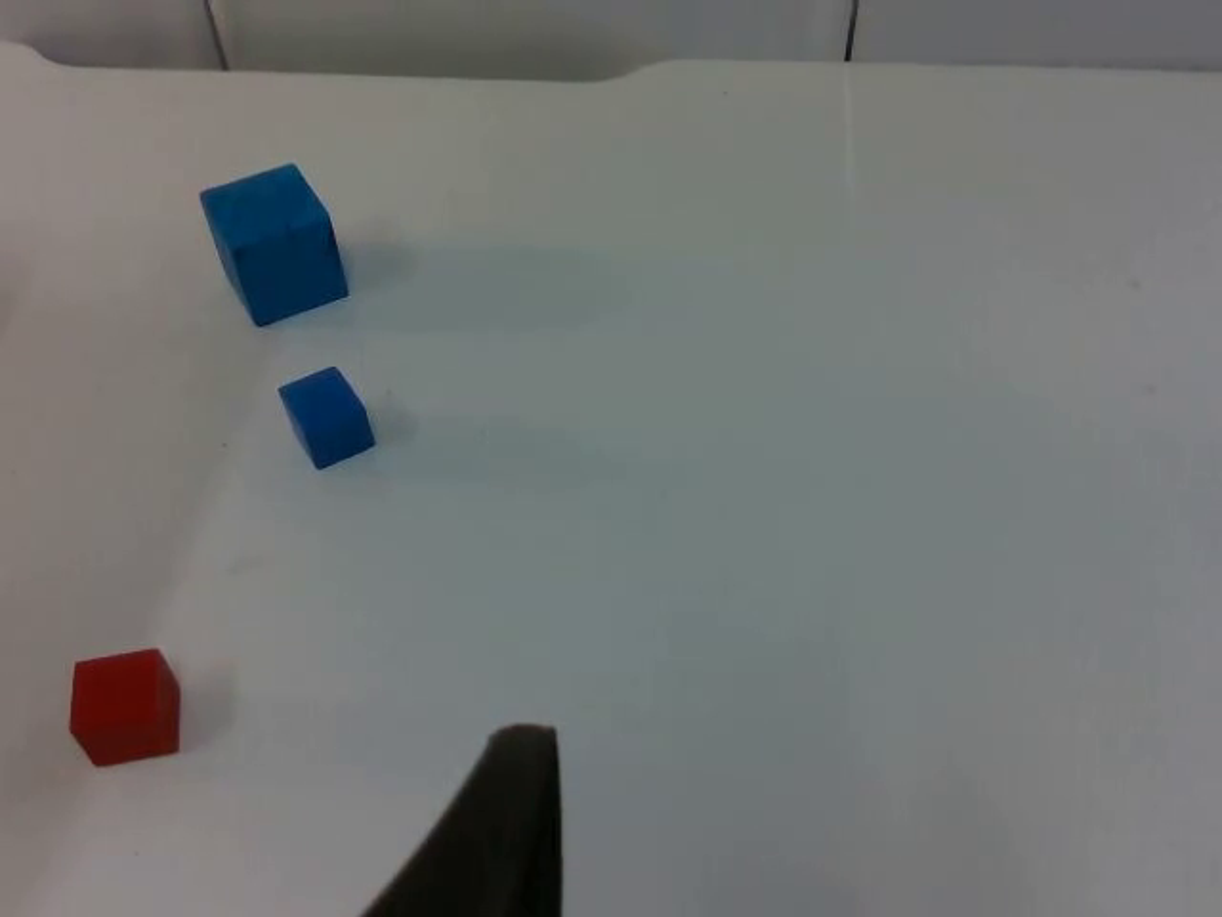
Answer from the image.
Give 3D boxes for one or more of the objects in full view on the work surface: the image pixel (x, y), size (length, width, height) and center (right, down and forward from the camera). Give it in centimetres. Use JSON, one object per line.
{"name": "red cube", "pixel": [125, 707], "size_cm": [3.2, 2.9, 2.9], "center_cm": [-17.3, 9.2, 42.2]}
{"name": "blue cube", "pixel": [327, 415], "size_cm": [3.1, 3.0, 2.8], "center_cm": [-12.7, -1.7, 52.0]}

